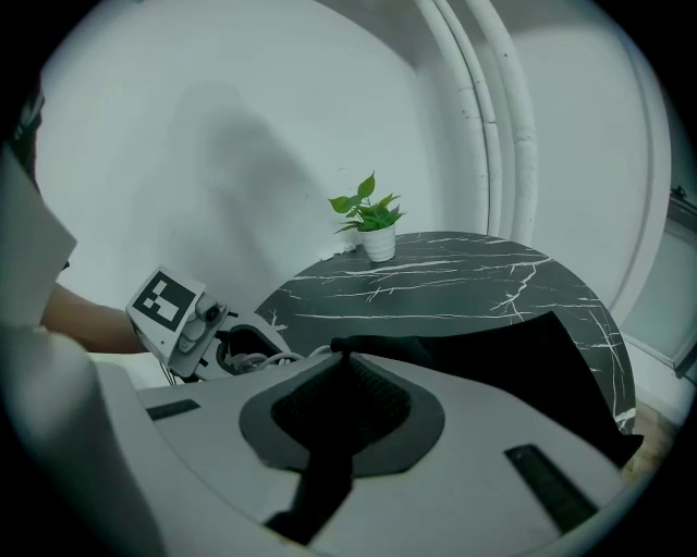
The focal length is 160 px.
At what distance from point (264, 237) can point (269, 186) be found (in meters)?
0.16

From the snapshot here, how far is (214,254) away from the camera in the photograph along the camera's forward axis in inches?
15.87

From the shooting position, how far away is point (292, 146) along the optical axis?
0.42 metres

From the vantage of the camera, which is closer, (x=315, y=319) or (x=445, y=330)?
(x=445, y=330)

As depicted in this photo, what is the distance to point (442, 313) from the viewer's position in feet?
0.82

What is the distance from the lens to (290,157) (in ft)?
1.40

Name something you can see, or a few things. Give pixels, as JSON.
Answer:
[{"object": "black cloth bag", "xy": [524, 358]}]

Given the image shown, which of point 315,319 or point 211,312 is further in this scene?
point 315,319

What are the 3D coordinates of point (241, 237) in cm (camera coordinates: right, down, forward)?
(-31.9, -11.6, 43.4)

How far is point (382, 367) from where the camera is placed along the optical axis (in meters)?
0.09

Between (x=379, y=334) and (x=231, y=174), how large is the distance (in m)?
0.55

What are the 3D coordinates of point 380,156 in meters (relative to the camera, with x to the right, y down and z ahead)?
(0.129, -0.485, 0.568)

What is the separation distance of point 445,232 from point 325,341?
53.5cm

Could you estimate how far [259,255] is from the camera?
0.48 meters

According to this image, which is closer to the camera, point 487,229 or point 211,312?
point 211,312

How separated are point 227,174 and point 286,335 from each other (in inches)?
18.18

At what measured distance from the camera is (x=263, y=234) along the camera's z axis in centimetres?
46.5

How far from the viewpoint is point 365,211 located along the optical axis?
408 mm
